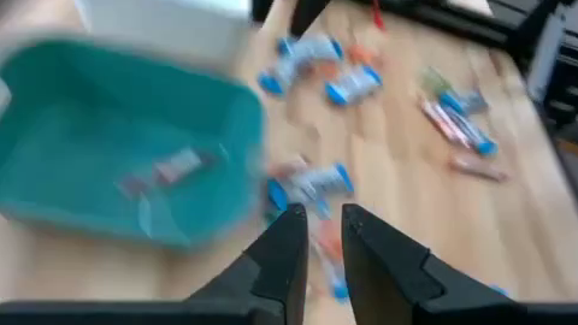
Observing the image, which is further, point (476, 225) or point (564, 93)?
point (564, 93)

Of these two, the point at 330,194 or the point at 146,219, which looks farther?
the point at 330,194

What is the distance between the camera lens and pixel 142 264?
30.9 centimetres

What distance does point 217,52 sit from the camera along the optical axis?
43.0 cm

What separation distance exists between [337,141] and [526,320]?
16.18 inches

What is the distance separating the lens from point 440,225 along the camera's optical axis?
1.376ft

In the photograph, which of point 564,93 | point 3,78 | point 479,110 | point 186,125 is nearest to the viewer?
point 3,78

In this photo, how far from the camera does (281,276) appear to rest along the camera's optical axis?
0.066 m

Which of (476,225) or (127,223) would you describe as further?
(476,225)

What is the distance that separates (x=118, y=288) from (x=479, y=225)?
1.217 ft

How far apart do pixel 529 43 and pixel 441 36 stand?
0.510ft

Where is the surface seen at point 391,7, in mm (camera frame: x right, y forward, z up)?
(167, 623, 251)

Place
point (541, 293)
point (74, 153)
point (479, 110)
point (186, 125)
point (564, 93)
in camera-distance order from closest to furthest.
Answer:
point (74, 153)
point (186, 125)
point (541, 293)
point (479, 110)
point (564, 93)

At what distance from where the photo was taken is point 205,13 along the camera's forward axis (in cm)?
38.4

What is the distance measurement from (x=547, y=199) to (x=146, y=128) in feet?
1.605

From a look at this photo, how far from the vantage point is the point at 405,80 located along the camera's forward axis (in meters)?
0.546

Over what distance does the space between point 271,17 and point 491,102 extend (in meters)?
0.349

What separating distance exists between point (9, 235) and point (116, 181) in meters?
0.085

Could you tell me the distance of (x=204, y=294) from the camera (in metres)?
0.061

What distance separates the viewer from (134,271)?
0.304 metres

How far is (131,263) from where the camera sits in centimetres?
30.7

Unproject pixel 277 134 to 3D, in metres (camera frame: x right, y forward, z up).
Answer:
(-0.012, 0.423, 0.031)

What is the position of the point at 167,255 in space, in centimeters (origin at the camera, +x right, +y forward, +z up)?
(-9.8, 31.8, -7.5)
